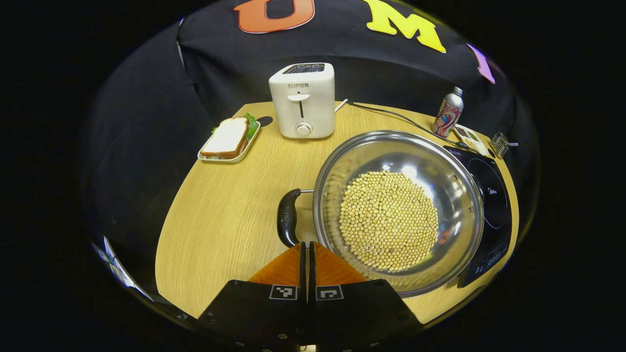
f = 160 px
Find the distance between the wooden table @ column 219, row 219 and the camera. 225 millimeters.
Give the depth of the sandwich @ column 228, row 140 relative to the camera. 290 millimeters.
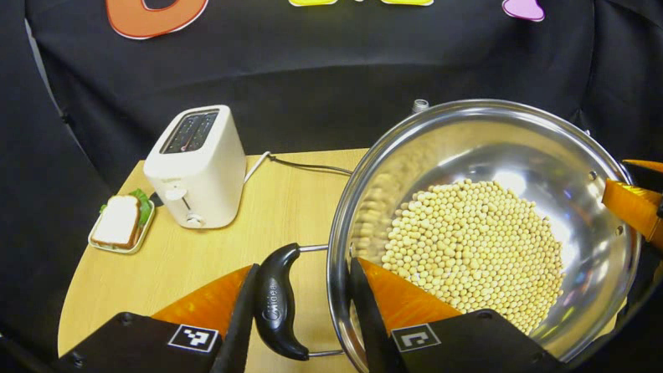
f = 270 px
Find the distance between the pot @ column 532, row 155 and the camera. 191 millimeters.
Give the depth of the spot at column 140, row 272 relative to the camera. 352 millimeters.
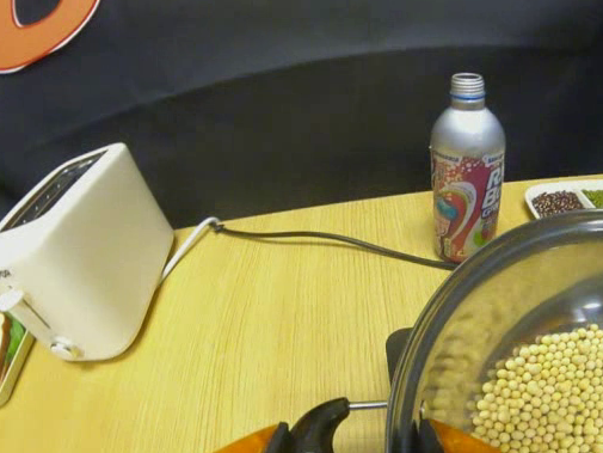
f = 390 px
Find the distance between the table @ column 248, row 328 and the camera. 324 millimeters.
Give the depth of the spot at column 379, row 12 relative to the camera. 420 millimeters.
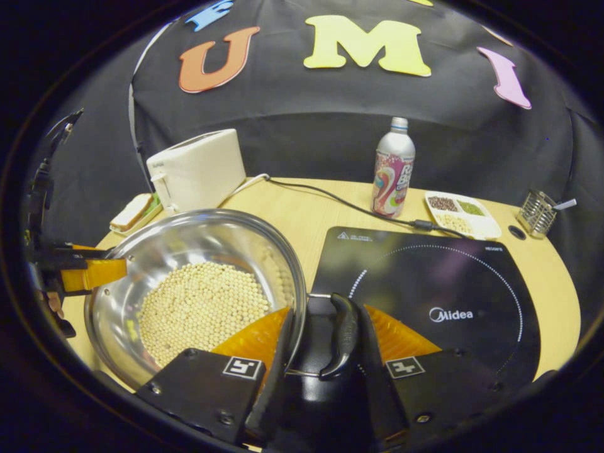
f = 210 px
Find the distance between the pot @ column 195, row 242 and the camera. 246 millimeters.
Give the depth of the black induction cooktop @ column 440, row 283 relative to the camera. 170 millimeters.
